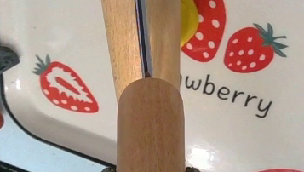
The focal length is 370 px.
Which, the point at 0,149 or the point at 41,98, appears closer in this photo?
the point at 41,98

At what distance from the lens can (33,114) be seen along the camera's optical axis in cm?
35.9

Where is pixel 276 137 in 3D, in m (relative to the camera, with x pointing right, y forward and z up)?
(0.095, 0.278, -0.040)

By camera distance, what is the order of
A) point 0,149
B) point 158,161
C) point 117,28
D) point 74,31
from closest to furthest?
1. point 158,161
2. point 117,28
3. point 74,31
4. point 0,149

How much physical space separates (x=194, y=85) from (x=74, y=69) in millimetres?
105

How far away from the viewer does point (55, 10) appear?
29.8 cm

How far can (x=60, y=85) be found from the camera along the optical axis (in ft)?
1.085

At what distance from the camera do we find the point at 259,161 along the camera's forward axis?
29.2cm

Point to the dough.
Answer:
[187, 16]

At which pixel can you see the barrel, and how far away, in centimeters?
(130, 11), 17.6 centimeters

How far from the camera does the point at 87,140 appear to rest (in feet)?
1.147

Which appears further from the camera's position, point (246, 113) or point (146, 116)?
point (246, 113)

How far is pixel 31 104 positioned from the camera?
0.355m

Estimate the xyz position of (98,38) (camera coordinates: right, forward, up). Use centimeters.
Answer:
(-4.2, 29.5, 3.7)

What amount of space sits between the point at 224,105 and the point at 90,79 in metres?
0.116

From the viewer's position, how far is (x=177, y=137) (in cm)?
13.8

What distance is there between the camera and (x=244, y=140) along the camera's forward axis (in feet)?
0.947

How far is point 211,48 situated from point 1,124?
0.756 feet

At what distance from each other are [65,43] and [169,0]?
0.149 meters
